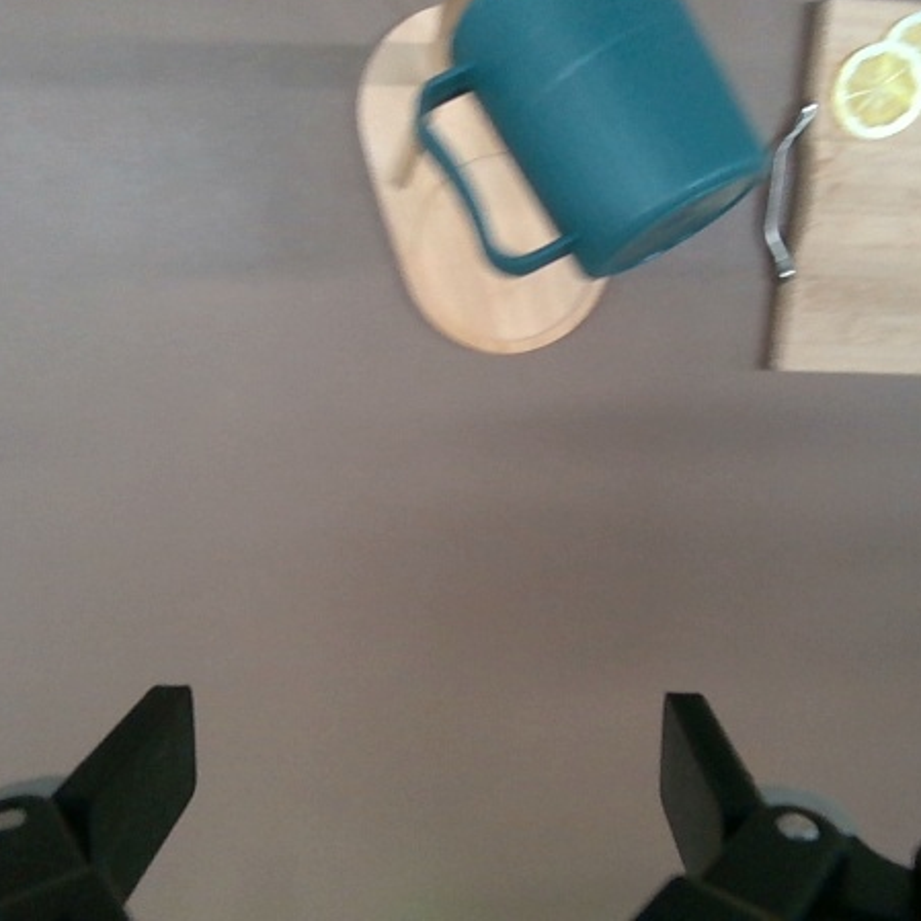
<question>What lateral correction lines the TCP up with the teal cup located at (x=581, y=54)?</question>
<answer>Right: 1.6 inches.</answer>
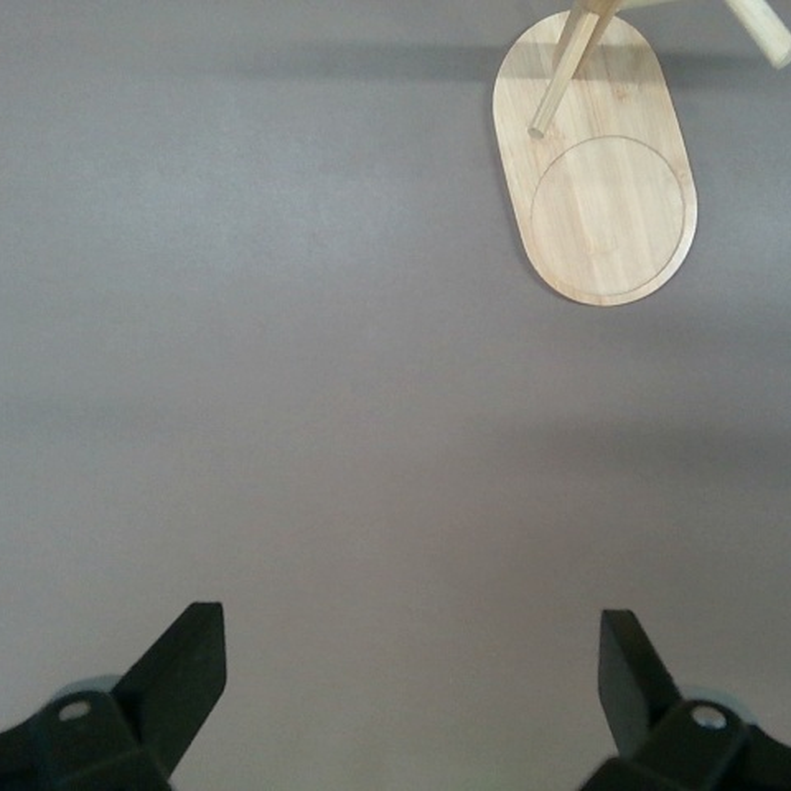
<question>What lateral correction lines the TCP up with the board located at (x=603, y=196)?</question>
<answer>Right: 4.9 inches.</answer>
